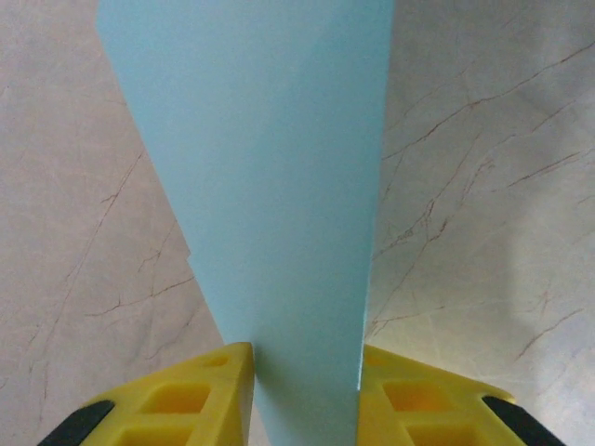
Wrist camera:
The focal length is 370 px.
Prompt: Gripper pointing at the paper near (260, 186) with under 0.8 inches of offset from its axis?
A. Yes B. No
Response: B

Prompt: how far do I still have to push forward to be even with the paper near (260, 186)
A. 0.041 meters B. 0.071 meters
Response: A

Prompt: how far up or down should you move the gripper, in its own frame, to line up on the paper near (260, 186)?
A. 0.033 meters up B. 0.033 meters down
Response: A

